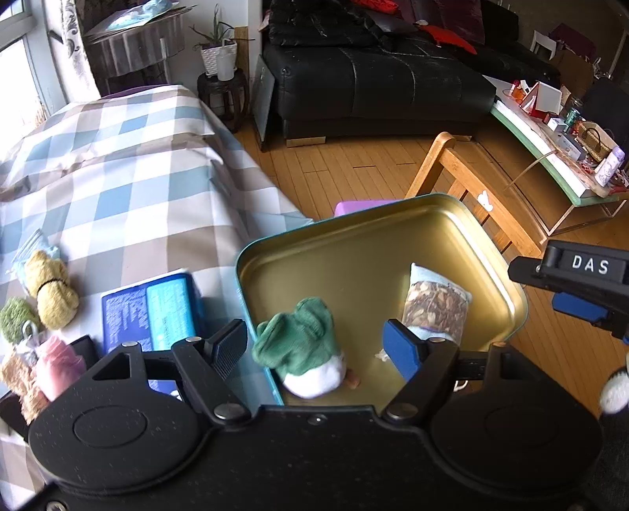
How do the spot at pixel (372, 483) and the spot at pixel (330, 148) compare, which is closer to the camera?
spot at pixel (372, 483)

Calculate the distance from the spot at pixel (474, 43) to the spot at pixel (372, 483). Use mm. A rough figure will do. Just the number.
2539

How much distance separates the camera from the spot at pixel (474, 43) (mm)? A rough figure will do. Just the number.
1552

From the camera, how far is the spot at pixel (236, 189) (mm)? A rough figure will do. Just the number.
494

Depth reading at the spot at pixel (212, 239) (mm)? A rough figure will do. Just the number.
330

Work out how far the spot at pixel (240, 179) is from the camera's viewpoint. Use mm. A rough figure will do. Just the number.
534

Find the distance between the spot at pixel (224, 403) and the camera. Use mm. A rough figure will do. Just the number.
62

